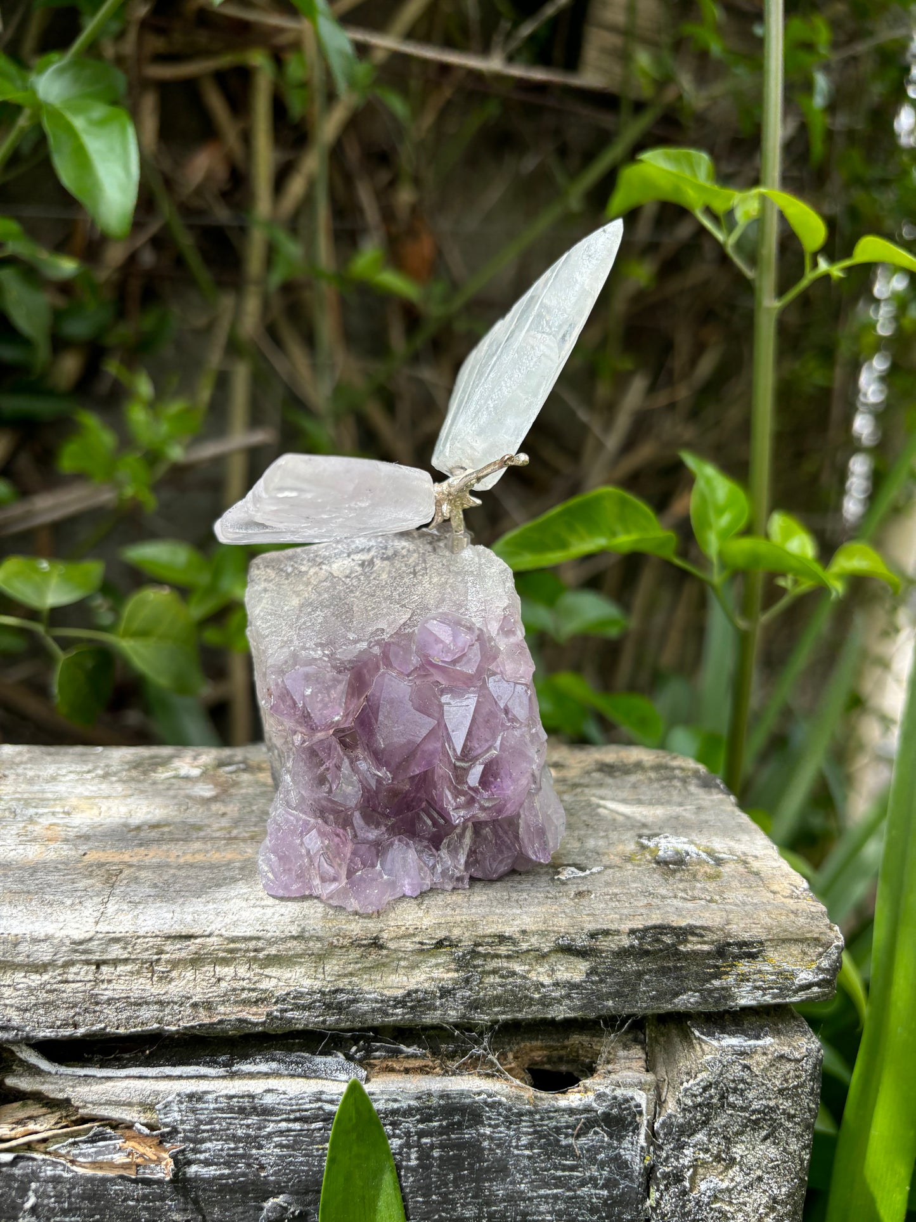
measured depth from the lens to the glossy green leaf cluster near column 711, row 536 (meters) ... 0.272
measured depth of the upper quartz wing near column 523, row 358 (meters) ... 0.230
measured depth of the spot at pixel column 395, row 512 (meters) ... 0.235
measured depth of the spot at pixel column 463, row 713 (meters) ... 0.225
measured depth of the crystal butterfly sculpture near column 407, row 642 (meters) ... 0.235
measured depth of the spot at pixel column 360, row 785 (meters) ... 0.229
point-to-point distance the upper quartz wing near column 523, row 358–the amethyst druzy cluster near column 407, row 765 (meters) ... 0.076
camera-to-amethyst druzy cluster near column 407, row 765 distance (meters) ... 0.228
